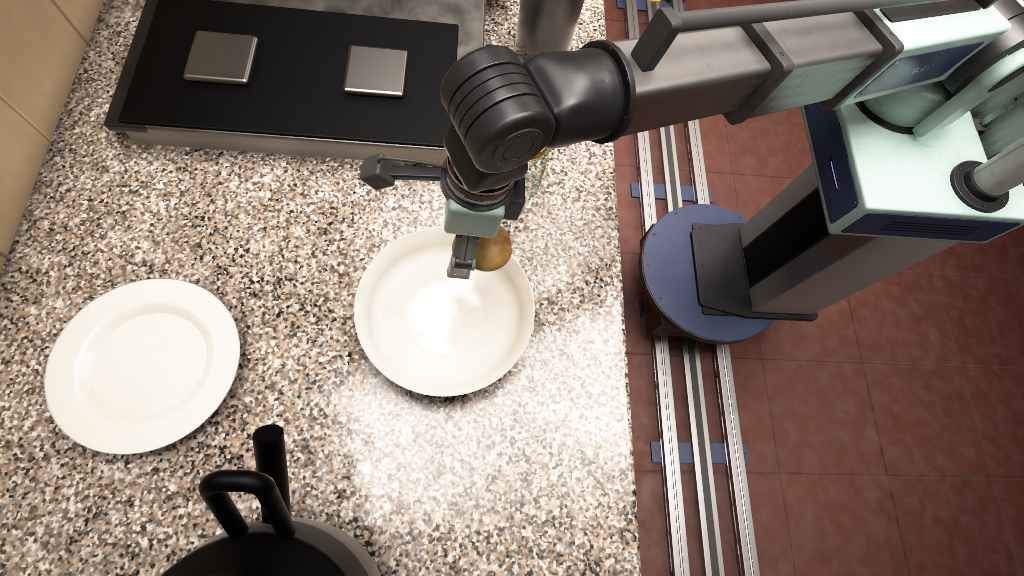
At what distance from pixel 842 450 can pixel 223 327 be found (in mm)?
1763

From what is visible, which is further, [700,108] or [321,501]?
[321,501]

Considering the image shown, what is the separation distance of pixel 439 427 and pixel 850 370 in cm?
161.8

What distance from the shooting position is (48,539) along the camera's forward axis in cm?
60.1

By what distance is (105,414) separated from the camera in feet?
2.11

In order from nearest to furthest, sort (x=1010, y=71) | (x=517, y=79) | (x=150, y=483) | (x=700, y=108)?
(x=517, y=79)
(x=700, y=108)
(x=150, y=483)
(x=1010, y=71)

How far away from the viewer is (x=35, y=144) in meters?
0.74

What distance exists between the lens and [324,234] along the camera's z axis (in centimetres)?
76.7

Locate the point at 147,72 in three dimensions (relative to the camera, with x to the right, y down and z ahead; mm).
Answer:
(-521, -308, 768)

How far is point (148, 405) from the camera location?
0.66 m

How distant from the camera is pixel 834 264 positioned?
3.944ft

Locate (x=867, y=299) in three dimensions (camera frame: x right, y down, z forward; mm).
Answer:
(1235, 40, 1869)

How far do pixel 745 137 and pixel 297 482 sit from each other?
2.00m

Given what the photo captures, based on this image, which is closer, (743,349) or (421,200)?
(421,200)

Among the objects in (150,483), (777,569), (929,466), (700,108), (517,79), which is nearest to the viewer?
(517,79)

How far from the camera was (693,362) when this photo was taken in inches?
66.38

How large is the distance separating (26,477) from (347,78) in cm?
63.6

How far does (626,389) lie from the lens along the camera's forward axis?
0.74m

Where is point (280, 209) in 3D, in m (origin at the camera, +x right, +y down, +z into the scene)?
(-0.332, -0.113, 0.773)

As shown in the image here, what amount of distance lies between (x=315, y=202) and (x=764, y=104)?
59.5 centimetres

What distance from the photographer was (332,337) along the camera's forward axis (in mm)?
716

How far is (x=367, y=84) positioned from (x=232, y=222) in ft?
0.91

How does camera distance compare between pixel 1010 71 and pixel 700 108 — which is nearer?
pixel 700 108
